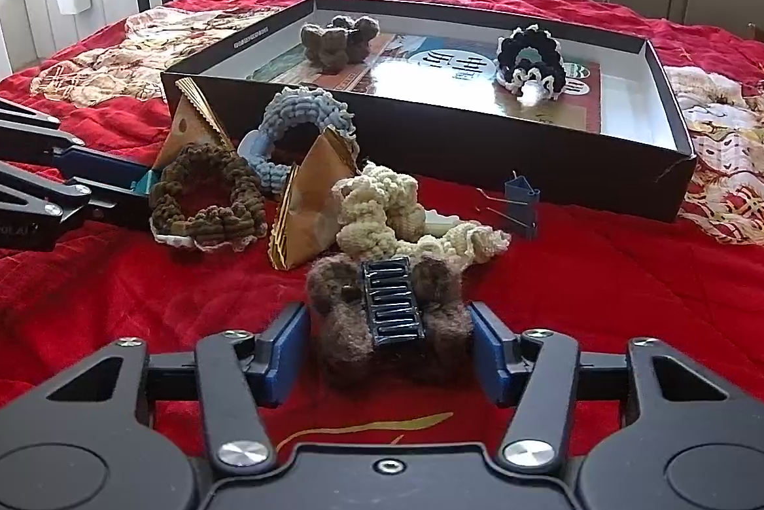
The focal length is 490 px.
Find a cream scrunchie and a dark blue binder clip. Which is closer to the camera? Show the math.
Cream scrunchie: pixel (384, 206), depth ≈ 18.9 cm
Dark blue binder clip: pixel (522, 198), depth ≈ 21.2 cm
Comparison: 18.9 < 21.2
Closer: cream scrunchie
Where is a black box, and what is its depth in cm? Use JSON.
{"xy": [456, 152], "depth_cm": 24.4}
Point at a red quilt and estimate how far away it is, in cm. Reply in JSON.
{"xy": [653, 303], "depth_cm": 17.8}
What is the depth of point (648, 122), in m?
0.293
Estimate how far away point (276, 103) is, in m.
0.259
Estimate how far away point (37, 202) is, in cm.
16.3
